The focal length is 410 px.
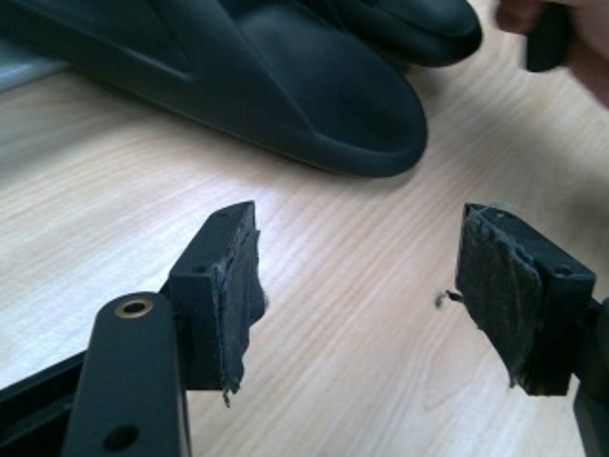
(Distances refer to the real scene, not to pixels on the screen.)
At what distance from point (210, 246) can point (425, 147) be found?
0.19 meters

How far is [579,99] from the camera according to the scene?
14.36 inches

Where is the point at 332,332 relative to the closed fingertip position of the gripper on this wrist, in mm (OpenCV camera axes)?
(-1, 45, 78)

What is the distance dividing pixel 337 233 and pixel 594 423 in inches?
6.14

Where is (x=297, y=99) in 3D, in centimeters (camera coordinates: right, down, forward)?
(-0.3, -6.6, 21.1)

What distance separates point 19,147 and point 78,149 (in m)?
0.02

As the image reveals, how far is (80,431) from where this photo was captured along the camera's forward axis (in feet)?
0.16

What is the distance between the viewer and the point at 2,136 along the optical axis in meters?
0.18

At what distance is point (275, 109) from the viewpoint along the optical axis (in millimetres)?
199

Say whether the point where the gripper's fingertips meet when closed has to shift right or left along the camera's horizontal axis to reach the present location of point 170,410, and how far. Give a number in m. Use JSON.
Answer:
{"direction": "left", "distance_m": 0.030}

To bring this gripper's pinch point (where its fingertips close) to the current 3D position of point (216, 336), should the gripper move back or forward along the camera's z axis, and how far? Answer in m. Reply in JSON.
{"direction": "back", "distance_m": 0.037}

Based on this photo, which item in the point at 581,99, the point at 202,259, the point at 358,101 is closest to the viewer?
the point at 202,259

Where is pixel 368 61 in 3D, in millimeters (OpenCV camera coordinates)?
(38, -99, 243)

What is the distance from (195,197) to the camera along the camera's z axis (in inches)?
7.73

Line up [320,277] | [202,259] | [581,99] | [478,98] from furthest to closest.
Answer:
[581,99] > [478,98] > [320,277] > [202,259]

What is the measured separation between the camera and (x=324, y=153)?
0.21 metres

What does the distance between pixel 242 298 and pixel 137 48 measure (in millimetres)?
148

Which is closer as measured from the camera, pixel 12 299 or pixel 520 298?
pixel 520 298

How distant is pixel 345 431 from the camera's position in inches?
6.74

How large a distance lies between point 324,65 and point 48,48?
0.13 m

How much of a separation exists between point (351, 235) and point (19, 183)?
0.15m

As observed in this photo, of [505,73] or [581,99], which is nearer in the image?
[505,73]

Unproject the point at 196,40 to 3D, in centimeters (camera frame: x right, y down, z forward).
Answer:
(-4.8, -8.3, 18.5)

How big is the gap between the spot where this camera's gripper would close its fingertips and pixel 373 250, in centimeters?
10.9

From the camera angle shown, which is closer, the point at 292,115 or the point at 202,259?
the point at 202,259

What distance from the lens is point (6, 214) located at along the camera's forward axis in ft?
0.55

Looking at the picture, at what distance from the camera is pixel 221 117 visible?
20.1cm
